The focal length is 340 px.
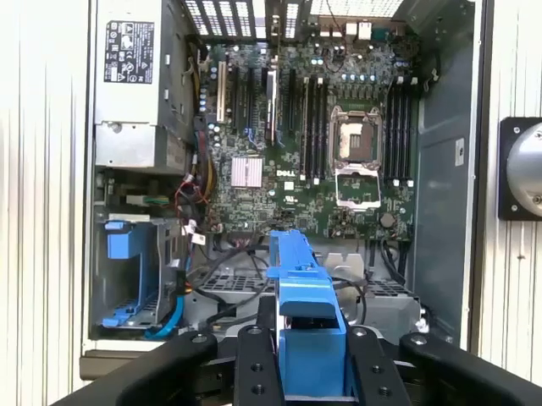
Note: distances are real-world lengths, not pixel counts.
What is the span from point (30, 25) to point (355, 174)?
1.806 feet

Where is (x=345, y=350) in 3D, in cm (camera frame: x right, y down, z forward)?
(2.4, 4.7, 10.9)

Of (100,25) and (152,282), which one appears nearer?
(100,25)

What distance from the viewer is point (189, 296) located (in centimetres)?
42.1

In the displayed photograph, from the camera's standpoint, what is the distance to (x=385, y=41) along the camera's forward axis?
1.615 ft

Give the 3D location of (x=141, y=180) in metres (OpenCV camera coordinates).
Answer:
(-0.171, -0.036, 0.443)

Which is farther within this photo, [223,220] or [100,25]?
[223,220]

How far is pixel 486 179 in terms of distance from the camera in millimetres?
353

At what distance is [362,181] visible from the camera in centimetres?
49.8

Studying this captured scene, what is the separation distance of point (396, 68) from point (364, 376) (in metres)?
0.50

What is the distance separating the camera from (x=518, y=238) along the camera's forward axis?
1.735ft

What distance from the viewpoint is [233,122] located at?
19.24 inches

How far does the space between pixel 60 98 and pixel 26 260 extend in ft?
0.86

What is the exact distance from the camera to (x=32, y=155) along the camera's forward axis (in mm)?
529

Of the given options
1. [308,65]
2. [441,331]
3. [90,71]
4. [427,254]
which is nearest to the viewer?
[90,71]

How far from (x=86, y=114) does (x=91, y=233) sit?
125 mm

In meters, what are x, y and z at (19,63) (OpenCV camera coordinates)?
(-0.394, -0.228, 0.521)

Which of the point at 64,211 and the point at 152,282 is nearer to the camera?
the point at 152,282

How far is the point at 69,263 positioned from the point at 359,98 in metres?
0.52

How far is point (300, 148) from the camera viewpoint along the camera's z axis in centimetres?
49.6

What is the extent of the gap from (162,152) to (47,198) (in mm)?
286

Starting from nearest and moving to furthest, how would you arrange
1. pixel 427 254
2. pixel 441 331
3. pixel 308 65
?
pixel 441 331
pixel 427 254
pixel 308 65

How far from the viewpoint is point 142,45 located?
13.67 inches
